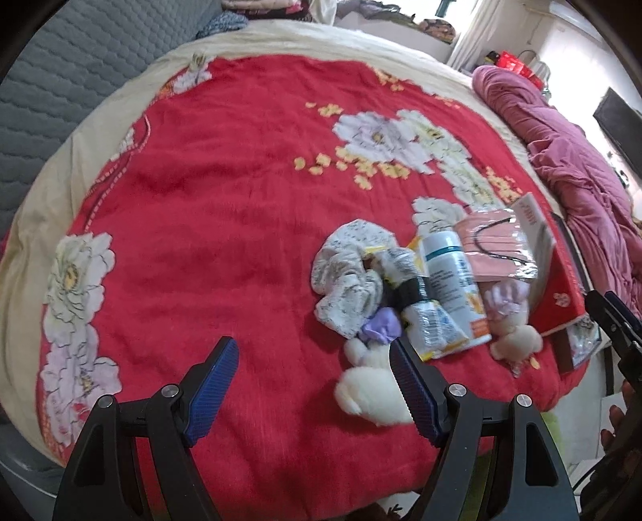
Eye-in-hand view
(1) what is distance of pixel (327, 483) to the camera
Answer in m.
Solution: About 0.129 m.
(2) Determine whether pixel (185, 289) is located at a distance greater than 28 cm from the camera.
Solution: No.
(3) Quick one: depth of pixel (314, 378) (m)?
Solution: About 0.166 m.
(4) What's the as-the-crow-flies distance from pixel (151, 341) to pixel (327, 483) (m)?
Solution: About 0.167 m.
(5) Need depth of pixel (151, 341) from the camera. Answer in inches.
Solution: About 6.0 in.
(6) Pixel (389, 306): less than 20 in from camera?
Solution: Yes.
